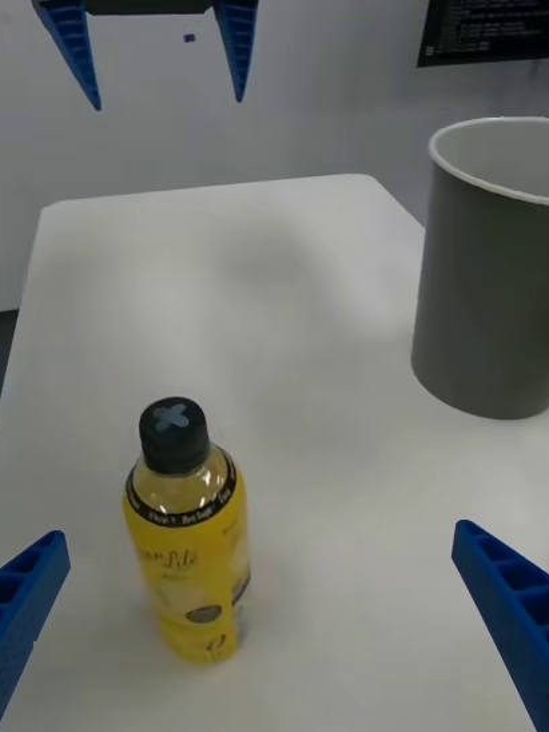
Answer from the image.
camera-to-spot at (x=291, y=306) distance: 26.5 in
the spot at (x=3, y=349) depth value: 72.8 in
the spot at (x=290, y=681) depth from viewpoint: 13.1 in
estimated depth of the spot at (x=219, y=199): 36.5 in
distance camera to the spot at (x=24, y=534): 16.0 in
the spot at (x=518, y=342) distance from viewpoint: 17.8 in
